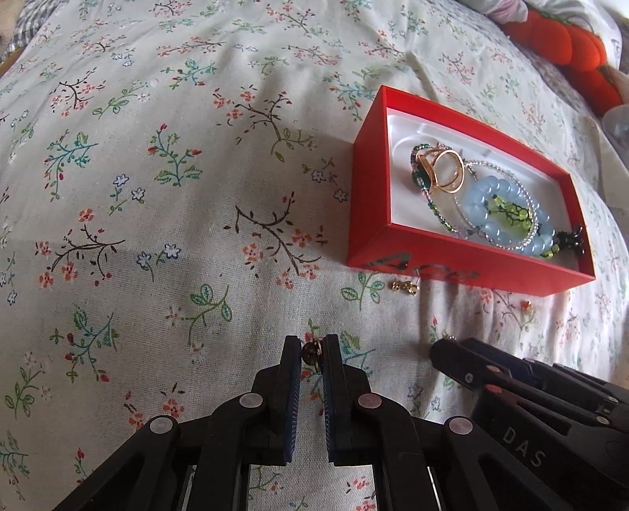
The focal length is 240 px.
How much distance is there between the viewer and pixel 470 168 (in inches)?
6.26

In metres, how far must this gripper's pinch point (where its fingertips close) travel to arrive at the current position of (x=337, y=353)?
0.03

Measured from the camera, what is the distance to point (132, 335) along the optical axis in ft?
0.39

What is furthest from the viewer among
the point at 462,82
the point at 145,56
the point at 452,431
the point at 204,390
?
the point at 462,82

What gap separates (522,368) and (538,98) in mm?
446

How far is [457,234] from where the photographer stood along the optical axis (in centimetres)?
13.9

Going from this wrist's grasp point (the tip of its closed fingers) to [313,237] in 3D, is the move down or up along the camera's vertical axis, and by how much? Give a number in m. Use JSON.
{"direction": "up", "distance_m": 0.050}

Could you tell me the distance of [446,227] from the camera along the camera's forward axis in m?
0.14

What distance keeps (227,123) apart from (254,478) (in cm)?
20.6

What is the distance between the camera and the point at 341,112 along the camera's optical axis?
0.19 meters

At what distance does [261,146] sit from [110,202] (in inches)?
3.84

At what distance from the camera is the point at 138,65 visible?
16.5 centimetres

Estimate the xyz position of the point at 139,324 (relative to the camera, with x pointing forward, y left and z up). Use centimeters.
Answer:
(12.1, 8.6, -2.9)

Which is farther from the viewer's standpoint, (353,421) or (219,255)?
(219,255)

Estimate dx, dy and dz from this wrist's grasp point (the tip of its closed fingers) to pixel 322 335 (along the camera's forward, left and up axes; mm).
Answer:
(16, -4, -2)

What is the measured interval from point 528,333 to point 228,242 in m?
0.22

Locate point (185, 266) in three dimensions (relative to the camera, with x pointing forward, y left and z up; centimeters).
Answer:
(13.5, 6.5, -0.1)

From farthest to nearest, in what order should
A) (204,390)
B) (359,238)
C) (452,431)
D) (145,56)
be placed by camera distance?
(145,56), (359,238), (204,390), (452,431)

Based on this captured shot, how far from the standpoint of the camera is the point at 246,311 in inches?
5.53

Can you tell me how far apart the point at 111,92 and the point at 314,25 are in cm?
23.7

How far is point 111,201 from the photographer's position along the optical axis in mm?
133

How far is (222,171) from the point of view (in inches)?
6.10

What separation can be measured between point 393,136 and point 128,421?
20.7 cm

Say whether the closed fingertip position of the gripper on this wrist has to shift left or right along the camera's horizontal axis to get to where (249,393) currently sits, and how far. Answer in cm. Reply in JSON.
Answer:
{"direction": "left", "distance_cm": 2.0}

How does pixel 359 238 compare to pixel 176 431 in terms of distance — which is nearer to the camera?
pixel 176 431

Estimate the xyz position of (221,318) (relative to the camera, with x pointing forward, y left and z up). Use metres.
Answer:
(0.135, 0.046, -0.026)

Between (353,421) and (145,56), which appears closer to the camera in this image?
(353,421)
